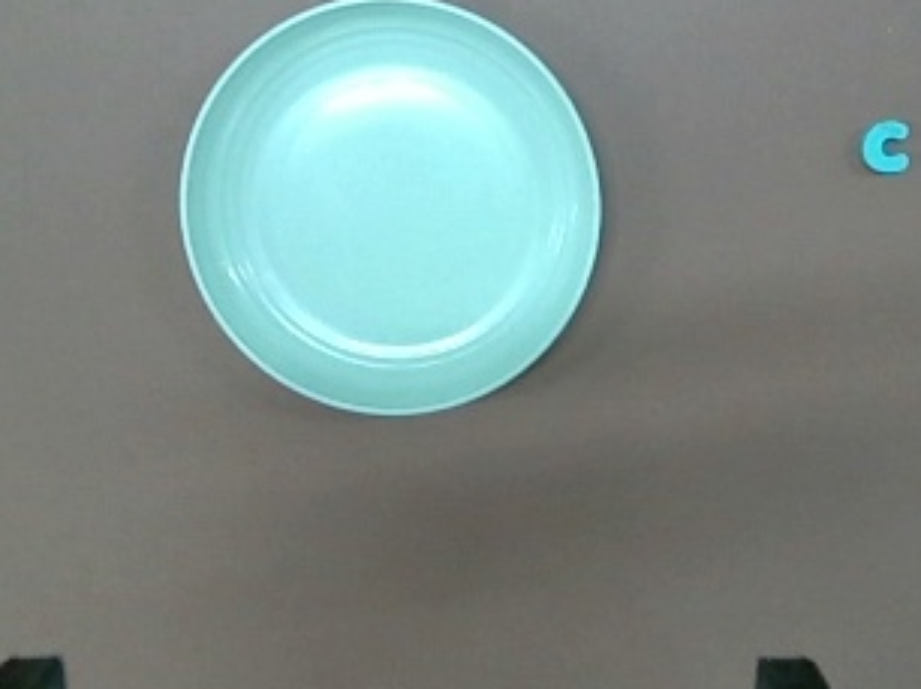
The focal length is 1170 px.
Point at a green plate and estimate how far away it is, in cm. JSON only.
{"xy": [389, 203], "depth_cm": 56.2}
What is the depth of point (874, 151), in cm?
55.0
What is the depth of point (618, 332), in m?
0.574
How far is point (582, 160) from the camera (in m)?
0.538
